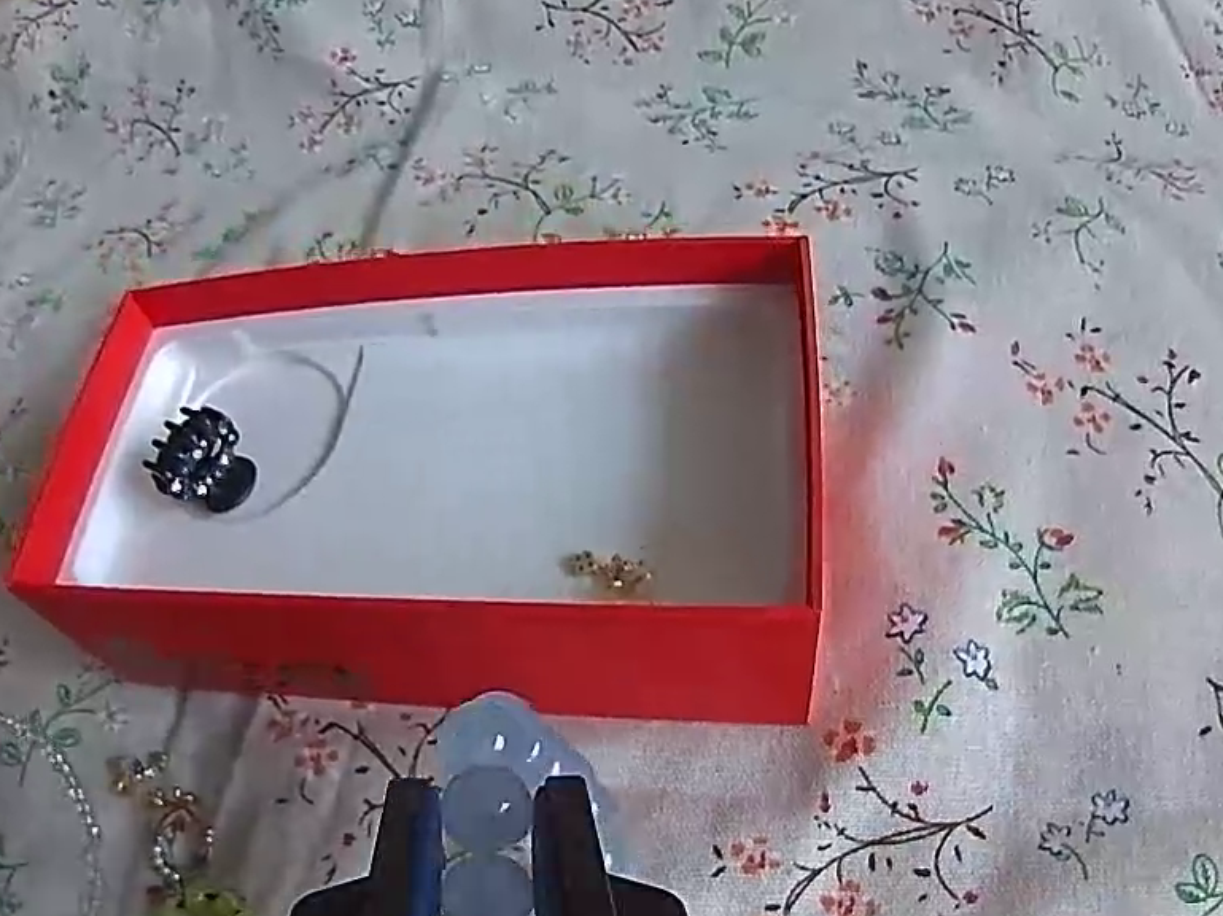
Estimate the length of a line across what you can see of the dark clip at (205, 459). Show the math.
Physical size ≈ 2.5 cm
Endpoints: (160, 438), (254, 481)
Size in the image = √((254 − 160)² + (481 − 438)²) = 103 px
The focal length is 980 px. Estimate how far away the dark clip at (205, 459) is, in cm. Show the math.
Distance = focal length × physical size ÷ size in the image = 980 × 2.5 ÷ 103 = 23.8 cm
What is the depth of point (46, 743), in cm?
25.5
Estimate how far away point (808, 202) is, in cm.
27.5
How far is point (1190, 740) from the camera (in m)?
0.175
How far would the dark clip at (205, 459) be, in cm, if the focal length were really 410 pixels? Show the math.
Distance = focal length × physical size ÷ size in the image = 410 × 2.5 ÷ 103 = 10.0 cm
